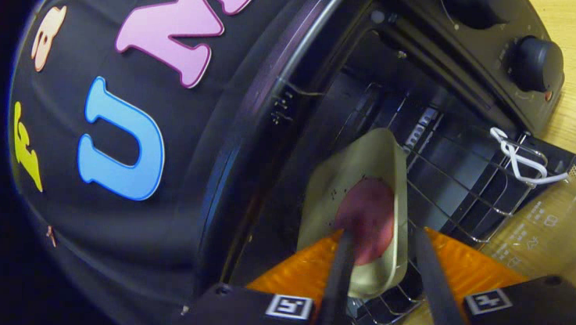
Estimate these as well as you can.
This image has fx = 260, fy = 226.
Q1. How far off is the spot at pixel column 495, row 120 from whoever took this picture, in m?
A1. 0.108 m

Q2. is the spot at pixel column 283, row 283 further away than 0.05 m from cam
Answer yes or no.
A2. yes

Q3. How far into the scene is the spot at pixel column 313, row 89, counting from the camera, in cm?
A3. 8.1 cm

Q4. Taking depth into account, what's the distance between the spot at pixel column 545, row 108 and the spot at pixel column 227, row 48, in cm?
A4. 62.2 cm

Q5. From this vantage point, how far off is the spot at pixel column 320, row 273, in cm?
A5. 10.2 cm

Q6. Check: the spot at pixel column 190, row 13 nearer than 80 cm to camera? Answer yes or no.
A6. yes

